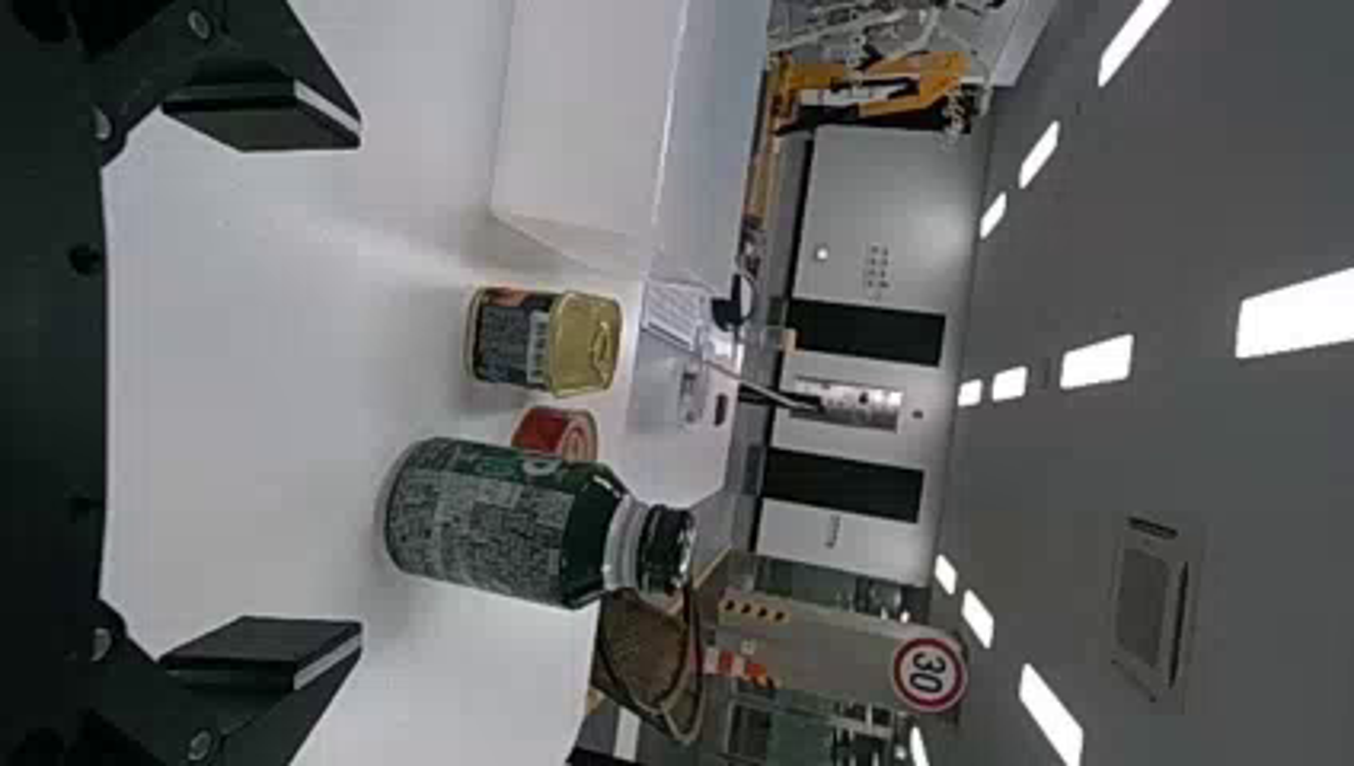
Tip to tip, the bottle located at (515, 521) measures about 5 in.
